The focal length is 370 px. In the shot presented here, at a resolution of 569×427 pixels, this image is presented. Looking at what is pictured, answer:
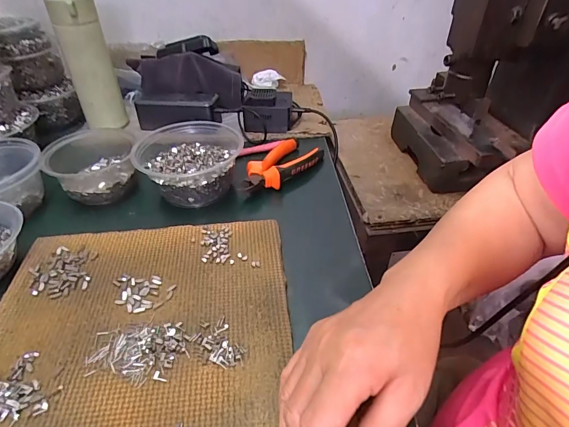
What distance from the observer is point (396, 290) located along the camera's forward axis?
0.827ft

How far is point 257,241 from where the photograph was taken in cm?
40.1

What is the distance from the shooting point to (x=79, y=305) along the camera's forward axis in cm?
34.4

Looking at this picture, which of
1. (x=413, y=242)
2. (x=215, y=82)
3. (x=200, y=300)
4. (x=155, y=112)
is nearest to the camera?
(x=200, y=300)

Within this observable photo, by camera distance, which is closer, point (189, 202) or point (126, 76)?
point (189, 202)

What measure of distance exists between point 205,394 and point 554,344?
228 millimetres

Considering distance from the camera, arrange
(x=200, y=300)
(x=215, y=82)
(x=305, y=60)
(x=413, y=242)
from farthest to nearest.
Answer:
(x=305, y=60)
(x=215, y=82)
(x=413, y=242)
(x=200, y=300)

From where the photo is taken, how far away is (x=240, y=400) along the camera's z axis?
27.5 cm

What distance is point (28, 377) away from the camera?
28.9 centimetres

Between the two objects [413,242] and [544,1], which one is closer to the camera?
[544,1]

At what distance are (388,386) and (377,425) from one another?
0.073ft

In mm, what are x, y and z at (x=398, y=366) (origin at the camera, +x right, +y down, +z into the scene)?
(66, 88, 214)

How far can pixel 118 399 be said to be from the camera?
0.277 meters

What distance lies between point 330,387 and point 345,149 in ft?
1.490

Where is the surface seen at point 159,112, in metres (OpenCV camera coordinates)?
(-0.197, -0.159, 0.587)

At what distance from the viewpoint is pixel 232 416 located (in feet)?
0.874

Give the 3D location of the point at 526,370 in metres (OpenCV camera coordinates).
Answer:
(0.137, 0.089, 0.211)

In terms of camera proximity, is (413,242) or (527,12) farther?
(413,242)

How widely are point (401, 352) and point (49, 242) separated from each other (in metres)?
0.382

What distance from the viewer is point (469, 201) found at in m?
0.340

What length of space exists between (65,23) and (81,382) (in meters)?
0.470

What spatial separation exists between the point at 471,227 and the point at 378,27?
0.524 metres

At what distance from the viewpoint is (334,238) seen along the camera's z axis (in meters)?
0.434
